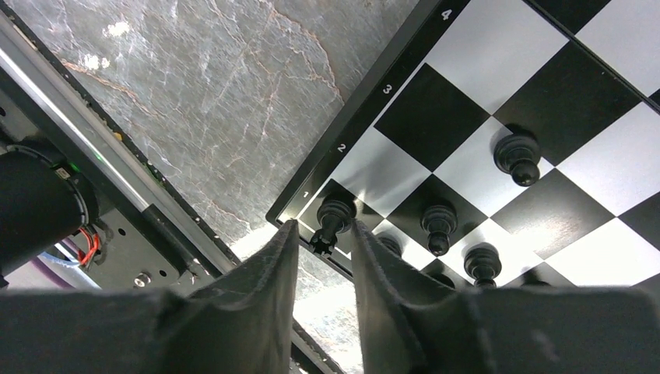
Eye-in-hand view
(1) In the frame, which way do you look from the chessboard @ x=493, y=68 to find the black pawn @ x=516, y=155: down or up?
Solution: Down.
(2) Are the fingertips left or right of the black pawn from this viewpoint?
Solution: Left.
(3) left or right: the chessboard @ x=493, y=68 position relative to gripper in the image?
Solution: Right.
